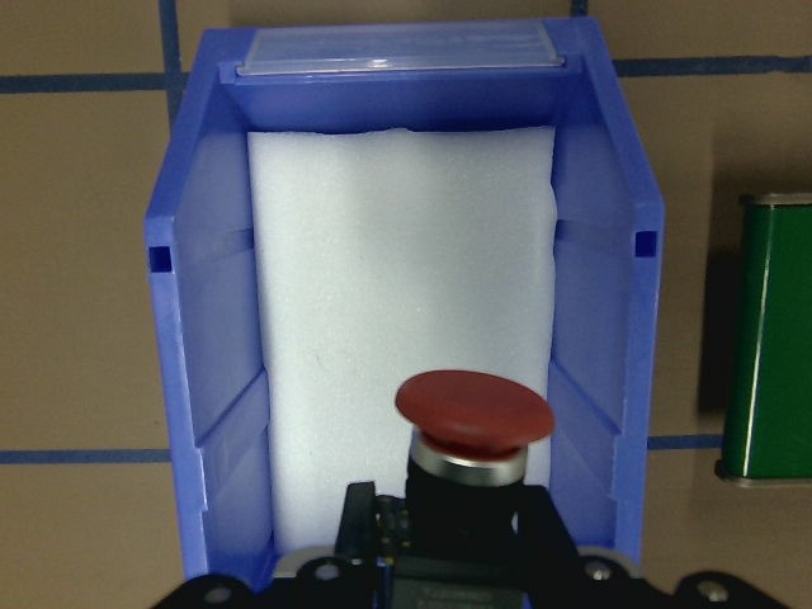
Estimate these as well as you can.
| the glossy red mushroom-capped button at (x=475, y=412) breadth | 1.4 inches |
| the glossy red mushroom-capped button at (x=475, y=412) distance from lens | 5.4 inches |
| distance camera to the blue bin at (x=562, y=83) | 11.5 inches |
